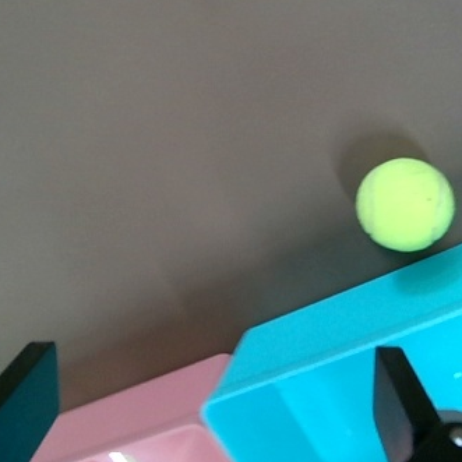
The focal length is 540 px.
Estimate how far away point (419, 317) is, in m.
0.352
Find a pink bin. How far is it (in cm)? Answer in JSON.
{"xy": [138, 438], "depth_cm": 42.8}
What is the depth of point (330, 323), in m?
0.414
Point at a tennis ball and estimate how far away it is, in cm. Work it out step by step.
Pixel: (402, 200)
Edges: (371, 170), (439, 238)
Apparent span = √((439 − 371)² + (238 − 170)²) = 96 px
Real span ≈ 6.7 cm
Distance from the camera = focal length × real span / apparent span = 540 × 6.7 / 96 = 37.7 cm
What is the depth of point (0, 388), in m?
0.123
